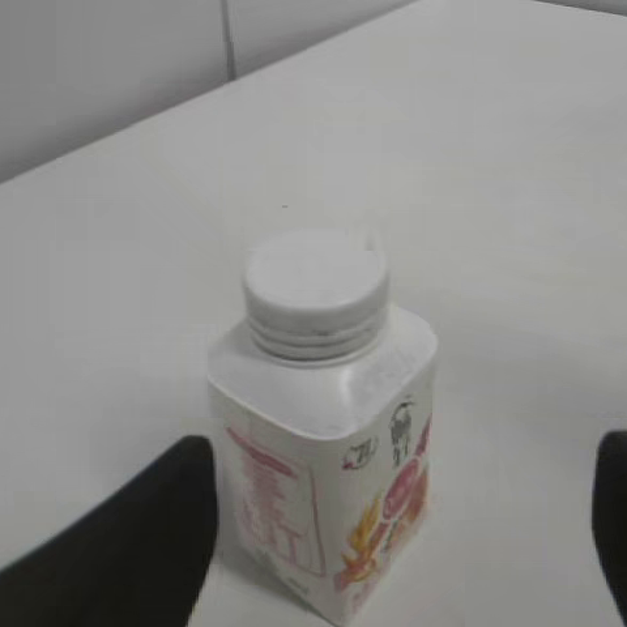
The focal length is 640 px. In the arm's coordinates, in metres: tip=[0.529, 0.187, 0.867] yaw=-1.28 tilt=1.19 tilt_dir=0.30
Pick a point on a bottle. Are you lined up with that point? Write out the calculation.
Bottle: pixel (332, 468)
Going straight down, the gripper lands: below the image
Gap right in the image ≈ -0.019 m
Gap up in the image ≈ 0.031 m
Image right, in the arm's axes = (cos(yaw), sin(yaw)) = (cos(-1.28), sin(-1.28)) = (0.287, -0.958)
Image up, in the arm's axes = (-sin(yaw), cos(yaw)) = (0.958, 0.287)
Move = gap right · image right + gap up · image up = -0.019 · (0.287, -0.958) + 0.031 · (0.958, 0.287) = (0.024, 0.027) m
New position = tip + move = (0.529, 0.187) + (0.024, 0.027) = (0.553, 0.214) m
Distance to move = √(0.024² + 0.027²) = 0.036 m
Lined up (within 0.02 m)? 0.036 ≥ 0.02, so no
